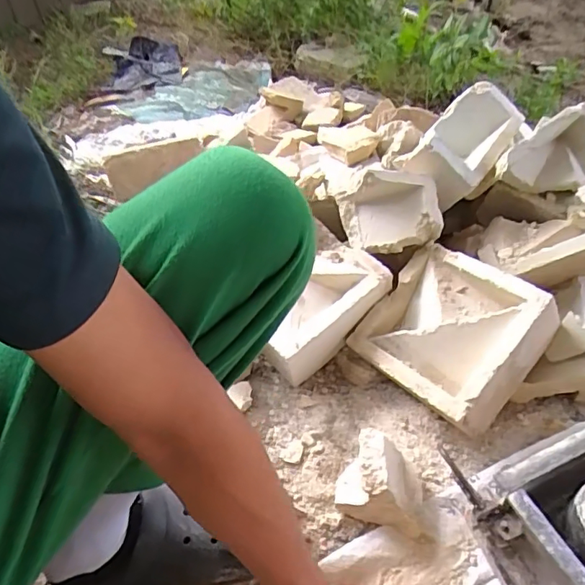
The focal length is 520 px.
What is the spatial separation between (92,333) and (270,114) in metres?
1.04

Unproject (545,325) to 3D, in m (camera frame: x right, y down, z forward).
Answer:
(0.317, 0.041, 0.653)

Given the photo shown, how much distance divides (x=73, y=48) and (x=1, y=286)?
1.46 meters

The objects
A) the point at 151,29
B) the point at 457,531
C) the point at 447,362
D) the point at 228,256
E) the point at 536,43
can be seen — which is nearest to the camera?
the point at 228,256

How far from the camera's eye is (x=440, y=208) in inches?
30.24

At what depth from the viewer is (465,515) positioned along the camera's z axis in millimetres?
613

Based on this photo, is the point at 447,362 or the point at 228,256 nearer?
the point at 228,256

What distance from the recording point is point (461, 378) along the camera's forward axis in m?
0.69

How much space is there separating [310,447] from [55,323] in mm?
478

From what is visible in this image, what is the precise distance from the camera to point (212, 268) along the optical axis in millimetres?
347

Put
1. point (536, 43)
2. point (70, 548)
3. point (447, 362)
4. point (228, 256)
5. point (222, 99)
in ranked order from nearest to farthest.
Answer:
1. point (228, 256)
2. point (70, 548)
3. point (447, 362)
4. point (222, 99)
5. point (536, 43)

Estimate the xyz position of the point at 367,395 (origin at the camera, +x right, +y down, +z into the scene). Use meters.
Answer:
(0.107, 0.145, 0.737)

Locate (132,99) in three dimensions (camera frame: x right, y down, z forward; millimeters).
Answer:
(-417, -502, 1357)

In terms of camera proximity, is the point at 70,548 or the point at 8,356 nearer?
the point at 8,356

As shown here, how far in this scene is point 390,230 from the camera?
0.74 m

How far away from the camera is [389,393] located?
733 mm

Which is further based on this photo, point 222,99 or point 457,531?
point 222,99

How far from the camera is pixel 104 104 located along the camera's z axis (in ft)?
4.42

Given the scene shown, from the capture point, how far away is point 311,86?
4.248 feet

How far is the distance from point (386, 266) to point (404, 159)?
0.17 meters

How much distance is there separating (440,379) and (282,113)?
2.435 feet

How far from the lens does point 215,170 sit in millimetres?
335

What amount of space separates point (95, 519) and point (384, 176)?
21.61 inches
